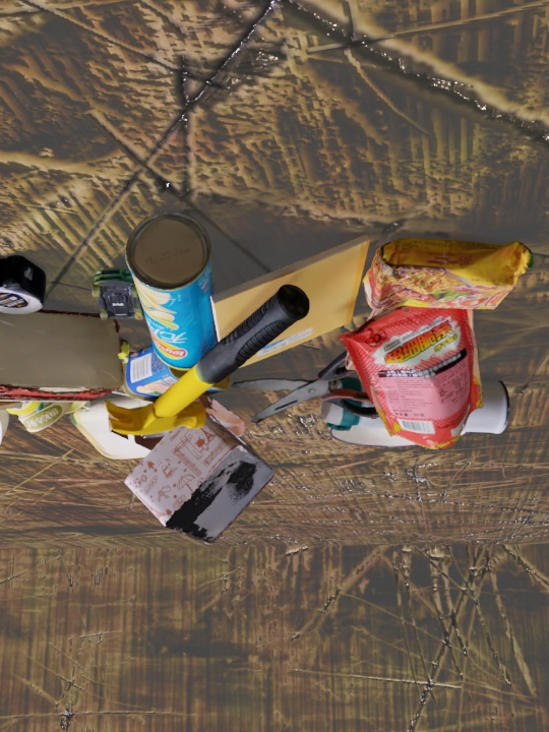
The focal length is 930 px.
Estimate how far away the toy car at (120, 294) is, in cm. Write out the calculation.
Opposite edges: (118, 268), (118, 318)
Actual size across the line of sight ~ 4.7 cm
Apparent size = 318 - 268 = 50 px
Distance from the camera = focal length * actual size / apparent size = 930 * 4.7 / 50 = 87.4 cm
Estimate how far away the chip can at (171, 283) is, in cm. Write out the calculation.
Opposite edges: (154, 216), (200, 358)
Actual size across the line of sight ~ 13.5 cm
Apparent size = sqrt((200 - 154)**2 + (358 - 216)**2) = 149 px
Distance from the camera = focal length * actual size / apparent size = 930 * 13.5 / 149 = 84.3 cm
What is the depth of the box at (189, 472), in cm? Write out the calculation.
Opposite edges: (237, 437), (158, 520)
Actual size across the line of sight ~ 14.1 cm
Apparent size = sqrt((237 - 158)**2 + (520 - 437)**2) = 115 px
Distance from the camera = focal length * actual size / apparent size = 930 * 14.1 / 115 = 114.0 cm
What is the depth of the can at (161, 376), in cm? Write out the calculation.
Opposite edges: (128, 391), (228, 380)
Actual size across the line of sight ~ 11.6 cm
Apparent size = sqrt((228 - 128)**2 + (391 - 380)**2) = 101 px
Distance from the camera = focal length * actual size / apparent size = 930 * 11.6 / 101 = 106.8 cm
